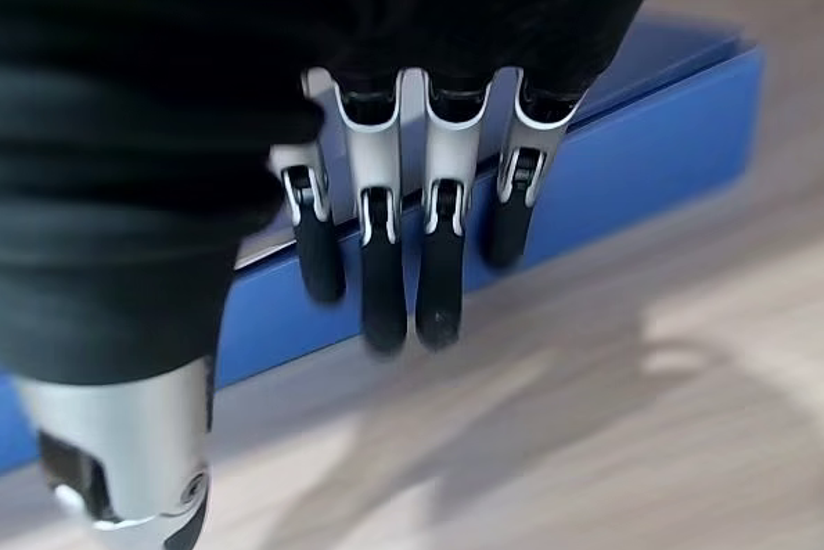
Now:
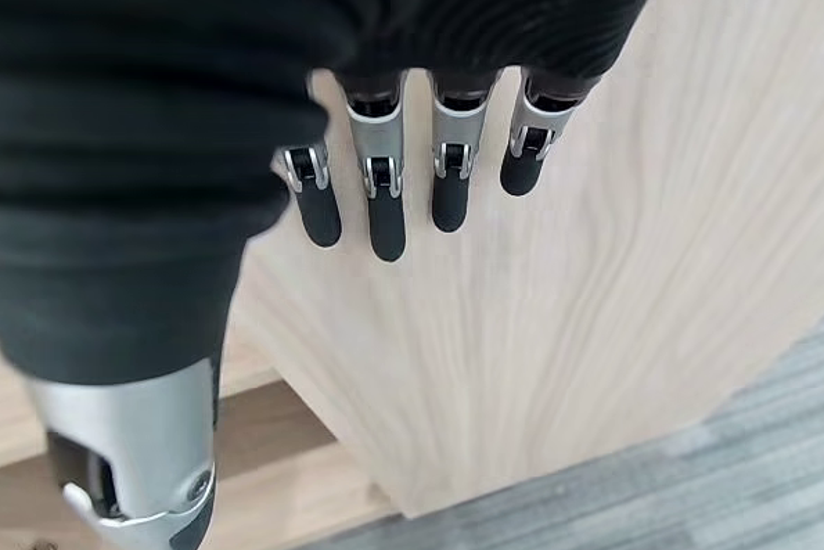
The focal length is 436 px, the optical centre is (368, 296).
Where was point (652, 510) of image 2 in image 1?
out of view
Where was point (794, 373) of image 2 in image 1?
out of view
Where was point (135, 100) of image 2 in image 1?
on the gripper
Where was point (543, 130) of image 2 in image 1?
on the gripper
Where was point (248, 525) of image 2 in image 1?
out of view
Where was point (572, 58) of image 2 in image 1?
on the gripper
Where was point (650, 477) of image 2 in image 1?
out of view
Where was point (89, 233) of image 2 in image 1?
on the gripper
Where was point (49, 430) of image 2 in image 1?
on the gripper
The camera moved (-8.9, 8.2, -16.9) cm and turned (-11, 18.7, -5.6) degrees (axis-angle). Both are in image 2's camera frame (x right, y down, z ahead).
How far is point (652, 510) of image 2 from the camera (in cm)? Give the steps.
In image 1: out of view, so can't triangulate
Depth ≈ 57.6 cm
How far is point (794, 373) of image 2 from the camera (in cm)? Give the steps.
In image 1: out of view, so can't triangulate
Depth ≈ 65.5 cm
